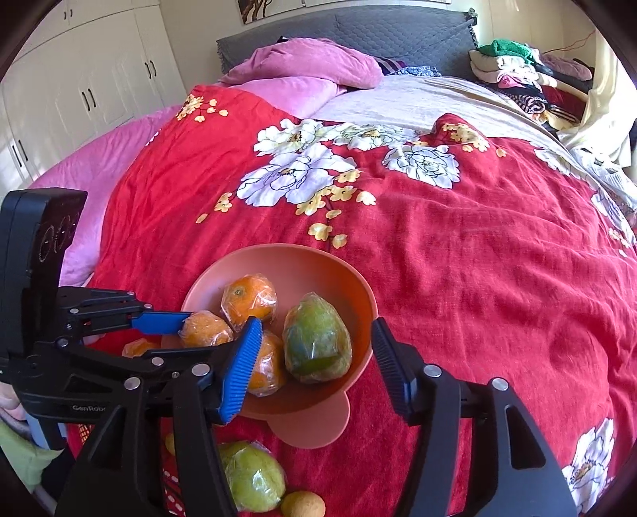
Q: which of the surface at column 352, row 329 and the surface at column 392, row 88 does the camera see from farther away
A: The surface at column 392, row 88 is further away.
Q: which of the surface at column 360, row 213 and the surface at column 449, row 305 does the camera see from farther away
A: The surface at column 360, row 213 is further away.
Q: which of the surface at column 157, row 282 and the surface at column 304, row 115 does the camera see from farther away
A: The surface at column 304, row 115 is further away.
Q: Tell me the distance from the viewpoint to the surface at column 382, row 216. Give it in centimetres.
A: 22.3 cm.
